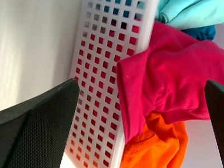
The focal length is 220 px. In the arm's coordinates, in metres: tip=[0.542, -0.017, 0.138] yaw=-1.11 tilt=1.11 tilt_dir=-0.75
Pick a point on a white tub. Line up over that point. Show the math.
White tub: pixel (115, 33)
Spot straight below the gripper: (23, 40)
Error right in the picture ≈ 0.046 m
Error up in the picture ≈ 0.004 m
Picture right, in the arm's axes = (cos(yaw), sin(yaw)) = (cos(-1.11), sin(-1.11)) = (0.445, -0.896)
Picture up, in the arm's axes = (-sin(yaw), cos(yaw)) = (0.896, 0.445)
Move = error right * picture right + error up * picture up = 0.046 * (0.445, -0.896) + 0.004 * (0.896, 0.445) = (0.024, -0.039) m
Target = tip + move = (0.542, -0.017) + (0.024, -0.039) = (0.566, -0.056) m
Distance to move = sqrt(0.024^2 + (-0.039)^2) = 0.046 m
Lined up before the move (within 0.02 m)? 0.046 >= 0.02, so no
